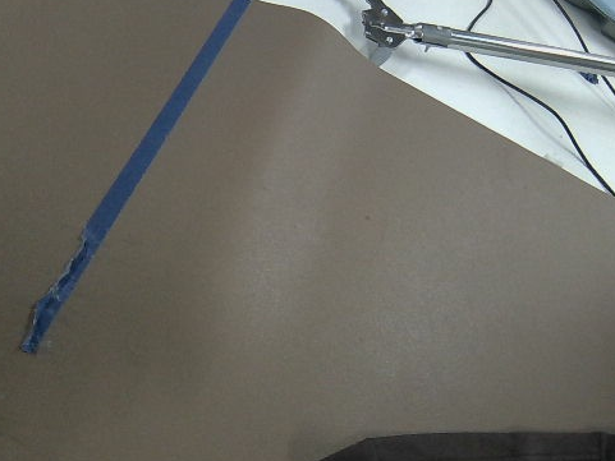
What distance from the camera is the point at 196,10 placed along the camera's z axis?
35.5cm

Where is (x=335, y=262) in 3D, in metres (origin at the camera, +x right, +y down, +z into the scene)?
(0.014, 0.017, 0.309)

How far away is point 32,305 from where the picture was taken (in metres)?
0.240

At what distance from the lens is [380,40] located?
545mm

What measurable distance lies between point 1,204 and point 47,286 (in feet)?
0.143

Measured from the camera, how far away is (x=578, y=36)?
71.0 cm

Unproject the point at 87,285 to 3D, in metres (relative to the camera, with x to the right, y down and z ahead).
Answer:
(-0.095, 0.024, 0.253)

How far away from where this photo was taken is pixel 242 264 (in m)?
0.287

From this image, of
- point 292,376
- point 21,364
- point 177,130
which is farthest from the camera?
point 177,130

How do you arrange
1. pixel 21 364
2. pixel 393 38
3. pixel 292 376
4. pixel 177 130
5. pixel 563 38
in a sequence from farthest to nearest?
pixel 563 38, pixel 393 38, pixel 177 130, pixel 292 376, pixel 21 364

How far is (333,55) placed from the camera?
383 mm

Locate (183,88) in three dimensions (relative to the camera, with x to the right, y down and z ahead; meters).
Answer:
(-0.068, -0.078, 0.324)

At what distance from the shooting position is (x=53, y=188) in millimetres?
268

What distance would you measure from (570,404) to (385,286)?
11.9cm

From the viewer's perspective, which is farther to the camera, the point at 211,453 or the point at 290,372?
the point at 290,372

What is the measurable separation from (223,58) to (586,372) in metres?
0.273

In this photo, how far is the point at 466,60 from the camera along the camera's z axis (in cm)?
60.6

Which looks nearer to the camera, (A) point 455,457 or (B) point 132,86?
(A) point 455,457

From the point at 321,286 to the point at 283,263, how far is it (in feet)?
0.074

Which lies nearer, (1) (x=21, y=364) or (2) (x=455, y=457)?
(1) (x=21, y=364)

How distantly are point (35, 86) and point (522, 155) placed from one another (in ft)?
0.994

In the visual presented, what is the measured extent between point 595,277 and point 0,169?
342 millimetres

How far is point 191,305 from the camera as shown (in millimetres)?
267
